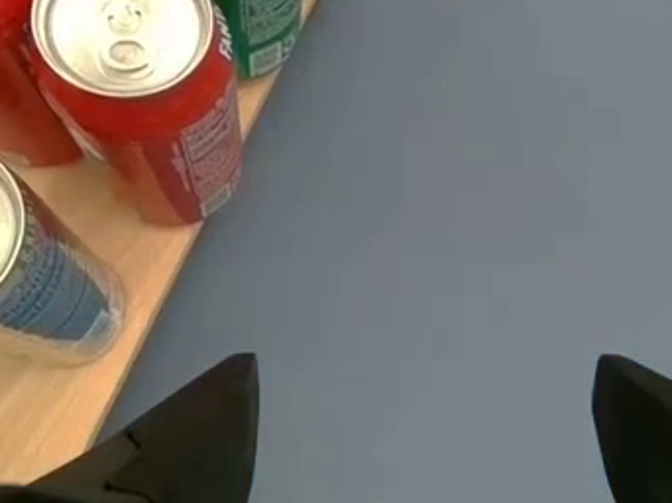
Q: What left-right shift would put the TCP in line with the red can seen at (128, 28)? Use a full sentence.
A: Lining my fingers up with the red can seen at (128, 28) takes a sideways move of 8.8 cm left.
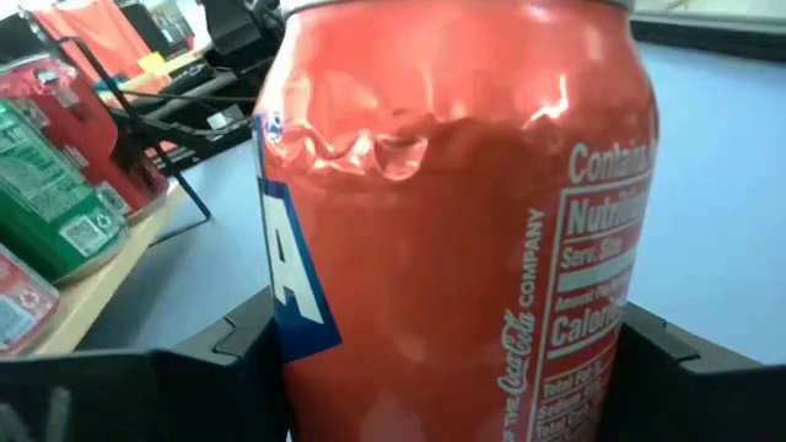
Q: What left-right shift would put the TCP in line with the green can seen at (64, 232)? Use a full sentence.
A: Lining my fingers up with the green can seen at (64, 232) takes a sideways move of 21.6 cm left.
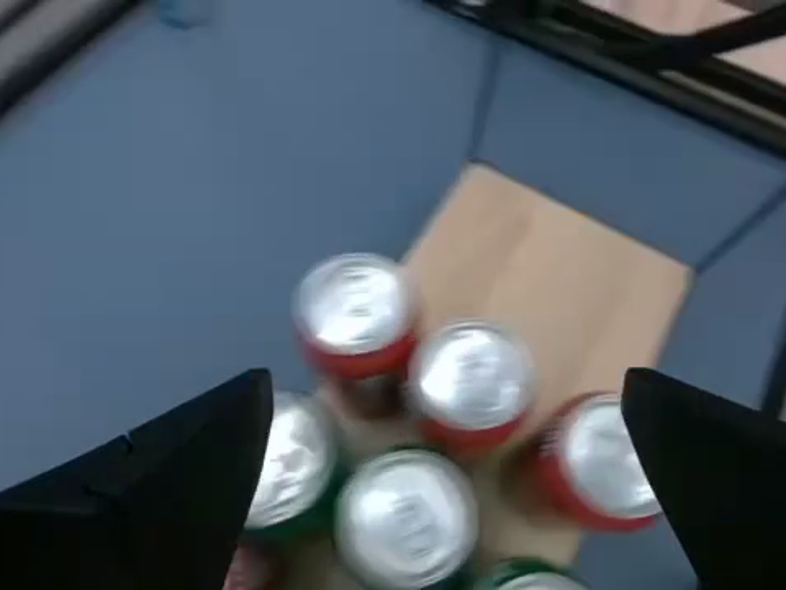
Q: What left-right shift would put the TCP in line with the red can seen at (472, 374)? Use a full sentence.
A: Lining my fingers up with the red can seen at (472, 374) takes a sideways move of 2.5 cm right.
